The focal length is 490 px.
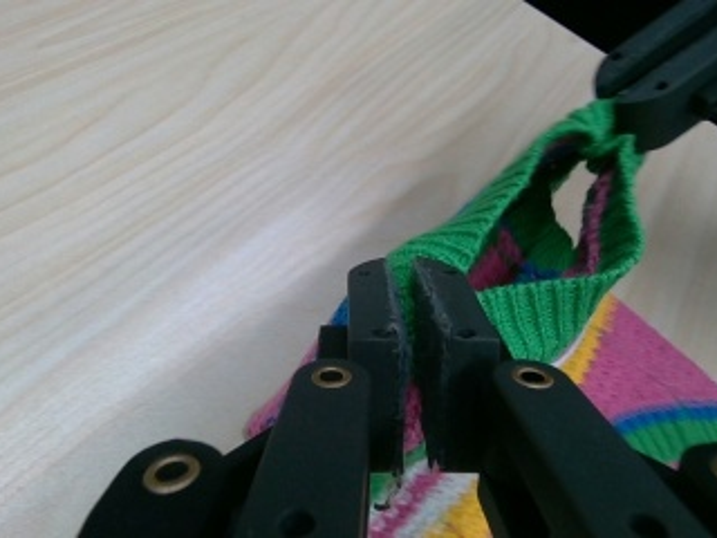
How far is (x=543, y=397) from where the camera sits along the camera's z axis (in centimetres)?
6.4

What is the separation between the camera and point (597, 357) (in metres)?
0.21

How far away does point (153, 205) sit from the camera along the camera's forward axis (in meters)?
0.20

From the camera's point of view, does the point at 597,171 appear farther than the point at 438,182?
No

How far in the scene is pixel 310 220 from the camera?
8.41 inches

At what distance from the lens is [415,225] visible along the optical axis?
22.9cm

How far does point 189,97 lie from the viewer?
233 mm

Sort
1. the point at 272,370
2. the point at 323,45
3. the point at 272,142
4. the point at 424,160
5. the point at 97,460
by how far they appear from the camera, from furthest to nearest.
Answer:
the point at 323,45 > the point at 424,160 > the point at 272,142 > the point at 272,370 > the point at 97,460

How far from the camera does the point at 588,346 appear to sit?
21.1cm

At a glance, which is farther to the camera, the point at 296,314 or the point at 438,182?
the point at 438,182

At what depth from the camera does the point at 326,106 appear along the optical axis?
254mm

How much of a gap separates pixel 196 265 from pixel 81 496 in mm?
85

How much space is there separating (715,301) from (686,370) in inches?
2.60

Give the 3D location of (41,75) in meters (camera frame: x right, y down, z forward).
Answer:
(-0.142, -0.087, 0.217)

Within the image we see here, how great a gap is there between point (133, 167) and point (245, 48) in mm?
102

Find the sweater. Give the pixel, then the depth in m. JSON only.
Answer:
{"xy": [556, 303], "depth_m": 0.116}

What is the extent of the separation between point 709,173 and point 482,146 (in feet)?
0.55

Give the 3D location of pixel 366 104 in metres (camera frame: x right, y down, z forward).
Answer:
(0.004, -0.089, 0.263)
